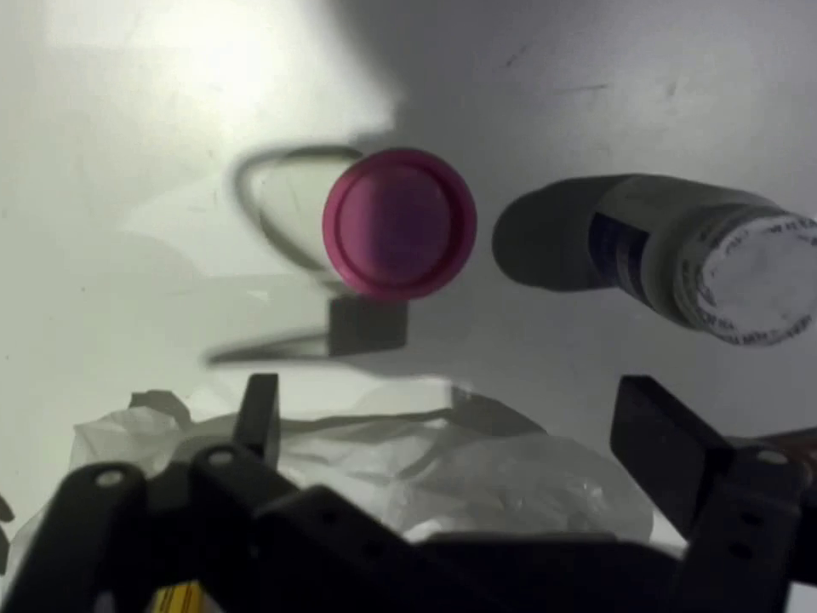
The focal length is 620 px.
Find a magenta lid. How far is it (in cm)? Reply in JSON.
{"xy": [398, 222], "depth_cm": 20.8}
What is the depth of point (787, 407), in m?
0.279
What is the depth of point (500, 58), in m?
0.237
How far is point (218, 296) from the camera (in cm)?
27.3
